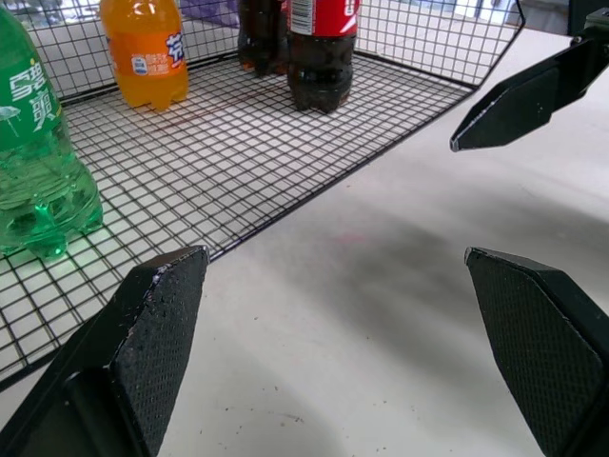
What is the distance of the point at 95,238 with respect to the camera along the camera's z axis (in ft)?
0.723

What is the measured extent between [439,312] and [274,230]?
0.334 ft

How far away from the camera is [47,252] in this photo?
0.203m

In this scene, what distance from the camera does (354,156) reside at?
290 millimetres

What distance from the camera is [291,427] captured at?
14.0 centimetres

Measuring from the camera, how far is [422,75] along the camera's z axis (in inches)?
16.56

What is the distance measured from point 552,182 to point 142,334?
29.6cm

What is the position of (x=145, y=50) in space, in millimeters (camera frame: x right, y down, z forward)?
(-129, -145, 300)

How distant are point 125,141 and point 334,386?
257 mm

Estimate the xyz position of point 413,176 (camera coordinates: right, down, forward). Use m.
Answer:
(0.079, -0.039, 0.271)

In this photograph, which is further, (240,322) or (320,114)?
(320,114)

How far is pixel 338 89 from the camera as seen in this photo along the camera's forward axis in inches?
13.02

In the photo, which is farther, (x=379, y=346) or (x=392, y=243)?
(x=392, y=243)

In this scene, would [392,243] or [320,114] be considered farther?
[320,114]

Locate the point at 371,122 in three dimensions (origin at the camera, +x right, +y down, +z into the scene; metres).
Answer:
(0.060, -0.097, 0.335)

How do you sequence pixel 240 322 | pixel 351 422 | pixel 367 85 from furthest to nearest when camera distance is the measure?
pixel 367 85, pixel 240 322, pixel 351 422

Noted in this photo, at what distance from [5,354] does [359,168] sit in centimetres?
22.9

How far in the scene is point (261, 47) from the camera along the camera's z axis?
15.15 inches

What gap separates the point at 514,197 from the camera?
25.3 centimetres

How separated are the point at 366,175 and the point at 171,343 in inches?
8.50

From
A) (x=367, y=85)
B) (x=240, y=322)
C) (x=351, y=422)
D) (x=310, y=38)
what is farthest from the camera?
(x=367, y=85)

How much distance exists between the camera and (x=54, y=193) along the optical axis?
0.190 m

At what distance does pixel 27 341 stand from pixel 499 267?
191 millimetres
